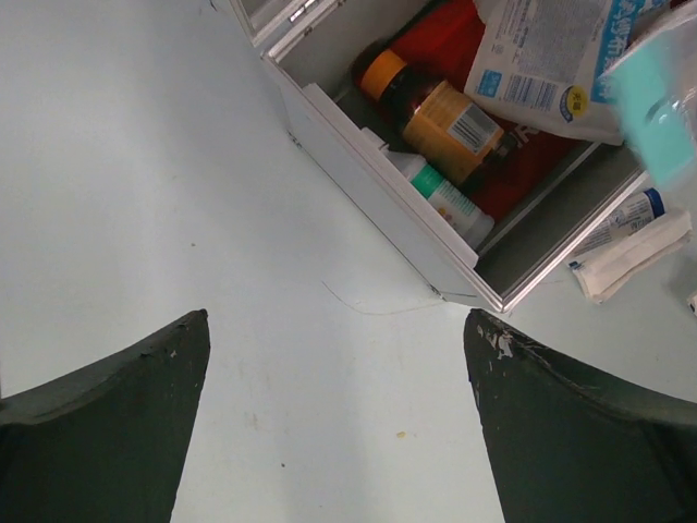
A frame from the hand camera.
Input: The case seen at (377, 196) within 150 mm of the fingers' ends?
Output: Yes.
Input: The amber bottle seen at (435, 114) within 70 mm of the fingers' ends?
Output: No.
Input: The white packet seen at (540, 60) within 400 mm of the fingers' ends?
Output: Yes.
